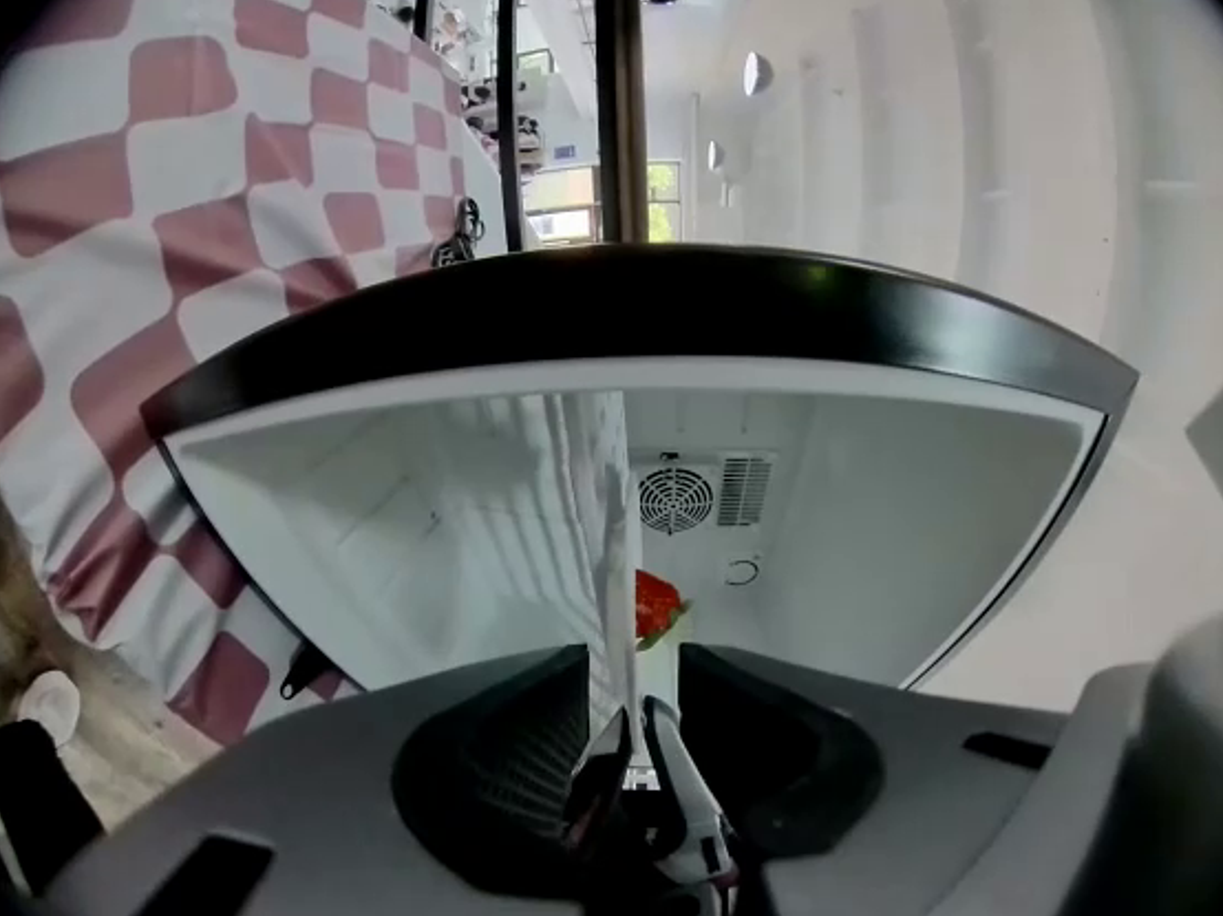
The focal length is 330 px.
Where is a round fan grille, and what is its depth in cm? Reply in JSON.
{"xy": [681, 504], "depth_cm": 32.5}
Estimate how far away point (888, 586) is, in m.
0.190
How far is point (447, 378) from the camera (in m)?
0.065
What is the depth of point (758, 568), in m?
0.392
